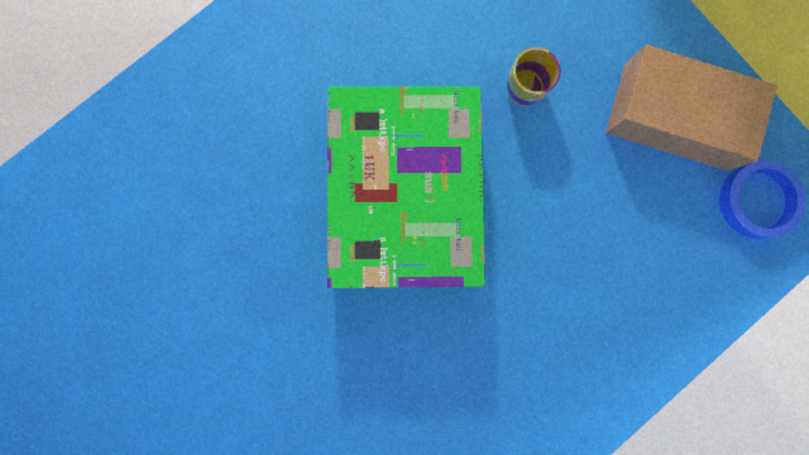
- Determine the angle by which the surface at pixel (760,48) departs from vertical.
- 0 degrees
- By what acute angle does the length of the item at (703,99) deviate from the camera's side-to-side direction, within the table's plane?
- 17 degrees
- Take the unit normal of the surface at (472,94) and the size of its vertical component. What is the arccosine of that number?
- 1 degree
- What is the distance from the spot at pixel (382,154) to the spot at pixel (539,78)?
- 25 cm
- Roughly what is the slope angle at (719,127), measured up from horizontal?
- 0 degrees
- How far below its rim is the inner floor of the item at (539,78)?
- 6 cm
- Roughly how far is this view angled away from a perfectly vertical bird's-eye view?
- 5 degrees
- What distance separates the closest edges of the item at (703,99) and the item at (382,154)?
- 17 cm
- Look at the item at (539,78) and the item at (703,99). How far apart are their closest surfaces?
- 9 cm
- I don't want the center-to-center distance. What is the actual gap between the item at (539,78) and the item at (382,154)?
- 5 cm
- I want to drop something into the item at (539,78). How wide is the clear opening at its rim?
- 5 cm
